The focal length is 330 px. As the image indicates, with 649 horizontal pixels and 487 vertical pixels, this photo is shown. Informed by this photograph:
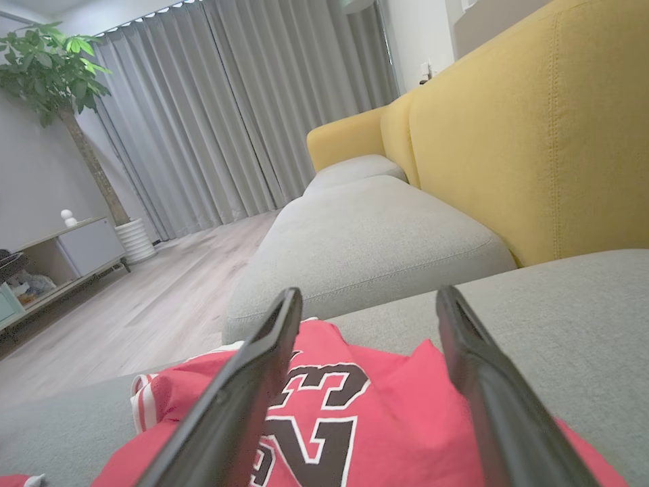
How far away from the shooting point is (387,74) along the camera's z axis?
10.726ft

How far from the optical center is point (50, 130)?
9.806ft

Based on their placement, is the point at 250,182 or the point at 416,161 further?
the point at 250,182

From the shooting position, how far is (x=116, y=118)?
3571mm

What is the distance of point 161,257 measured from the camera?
3109 millimetres

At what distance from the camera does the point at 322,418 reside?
0.195 metres

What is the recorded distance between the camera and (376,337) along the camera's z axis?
32.0 cm

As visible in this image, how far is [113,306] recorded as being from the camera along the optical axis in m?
2.128

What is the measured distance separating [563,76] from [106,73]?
3.996 m

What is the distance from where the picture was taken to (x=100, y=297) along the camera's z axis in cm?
242.1

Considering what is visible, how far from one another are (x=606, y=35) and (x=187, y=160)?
12.278ft

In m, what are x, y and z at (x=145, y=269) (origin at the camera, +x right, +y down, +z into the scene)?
(-1.418, 0.215, 2.821)

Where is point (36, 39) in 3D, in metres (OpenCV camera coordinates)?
(-2.100, -1.487, 2.674)

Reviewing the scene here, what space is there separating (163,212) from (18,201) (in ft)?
4.426

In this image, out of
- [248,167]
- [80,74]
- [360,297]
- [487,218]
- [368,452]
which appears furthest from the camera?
[248,167]

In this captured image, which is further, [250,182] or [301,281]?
[250,182]

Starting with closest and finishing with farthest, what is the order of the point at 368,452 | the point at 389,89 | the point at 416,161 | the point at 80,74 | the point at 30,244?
the point at 368,452 < the point at 416,161 < the point at 30,244 < the point at 80,74 < the point at 389,89

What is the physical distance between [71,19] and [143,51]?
68.9 cm

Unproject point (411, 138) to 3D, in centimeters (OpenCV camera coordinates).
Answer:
(39.6, -47.3, 151.3)

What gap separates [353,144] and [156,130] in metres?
2.125

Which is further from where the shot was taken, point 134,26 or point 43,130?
point 134,26

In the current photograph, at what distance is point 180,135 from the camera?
3.583 m

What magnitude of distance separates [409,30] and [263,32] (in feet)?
5.152
